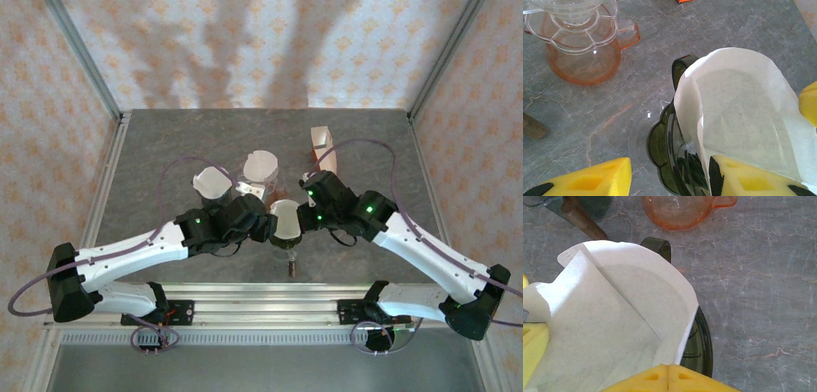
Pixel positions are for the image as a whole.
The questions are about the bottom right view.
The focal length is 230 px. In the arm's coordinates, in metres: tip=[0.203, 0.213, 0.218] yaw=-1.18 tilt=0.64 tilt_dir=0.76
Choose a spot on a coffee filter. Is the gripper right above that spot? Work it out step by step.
Coffee filter: at (621, 310)
Where the gripper would land: (711, 339)
Gap right in the picture ≈ -0.038 m
Gap up in the picture ≈ 0.029 m
Picture right, in the arm's axes = (cos(yaw), sin(yaw)) = (cos(-1.18), sin(-1.18)) = (0.381, -0.925)
Picture up, in the arm's axes = (-sin(yaw), cos(yaw)) = (0.925, 0.381)
Move = gap right · picture right + gap up · picture up = -0.038 · (0.381, -0.925) + 0.029 · (0.925, 0.381) = (0.012, 0.046) m
Goal = tip + move = (0.203, 0.213) + (0.012, 0.046) = (0.215, 0.259) m
Distance to move = √(0.012² + 0.046²) = 0.048 m
Lined up (within 0.02 m)? 0.048 ≥ 0.02, so no
